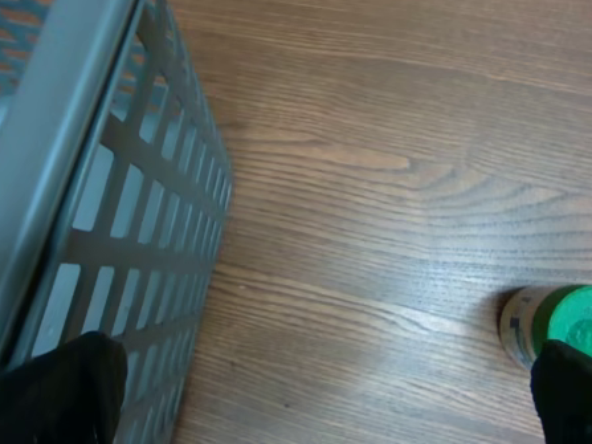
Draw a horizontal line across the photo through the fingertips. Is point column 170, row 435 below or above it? below
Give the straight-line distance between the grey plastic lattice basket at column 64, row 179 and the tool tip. 6.5 cm
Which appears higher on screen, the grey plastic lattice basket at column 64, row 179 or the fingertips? the grey plastic lattice basket at column 64, row 179
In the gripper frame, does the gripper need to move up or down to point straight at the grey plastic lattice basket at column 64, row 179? up
